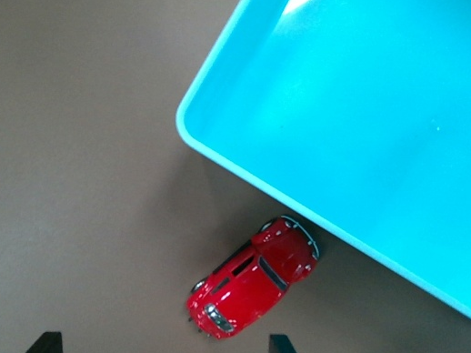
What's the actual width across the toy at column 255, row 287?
I'd estimate 4.6 cm.
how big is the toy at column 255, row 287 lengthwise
Roughly 11.2 cm at its longest.
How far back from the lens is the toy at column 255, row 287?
About 25.0 cm.
